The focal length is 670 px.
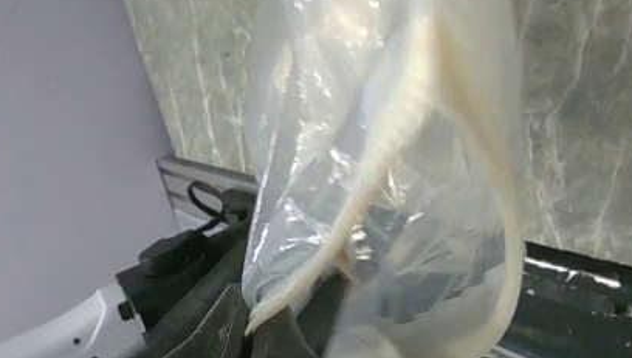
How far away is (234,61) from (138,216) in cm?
33.3

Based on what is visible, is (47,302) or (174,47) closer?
(174,47)

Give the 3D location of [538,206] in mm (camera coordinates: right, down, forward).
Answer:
(104, 13, 322)

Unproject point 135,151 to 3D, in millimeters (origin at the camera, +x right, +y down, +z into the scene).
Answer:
(-215, -33, 789)

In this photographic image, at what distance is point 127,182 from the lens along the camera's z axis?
788 millimetres

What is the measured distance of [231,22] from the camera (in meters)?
0.512

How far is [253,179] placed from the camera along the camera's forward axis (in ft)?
1.949

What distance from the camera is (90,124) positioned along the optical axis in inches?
29.81

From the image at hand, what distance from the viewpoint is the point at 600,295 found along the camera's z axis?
309 mm

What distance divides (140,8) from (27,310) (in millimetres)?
362

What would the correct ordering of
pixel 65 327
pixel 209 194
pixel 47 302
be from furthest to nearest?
pixel 47 302
pixel 209 194
pixel 65 327

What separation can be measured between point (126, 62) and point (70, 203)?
0.572 ft

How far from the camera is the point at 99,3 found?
748 mm

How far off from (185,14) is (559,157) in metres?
0.382

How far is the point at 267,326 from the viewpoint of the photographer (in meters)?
0.111

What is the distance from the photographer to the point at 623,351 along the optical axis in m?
0.309
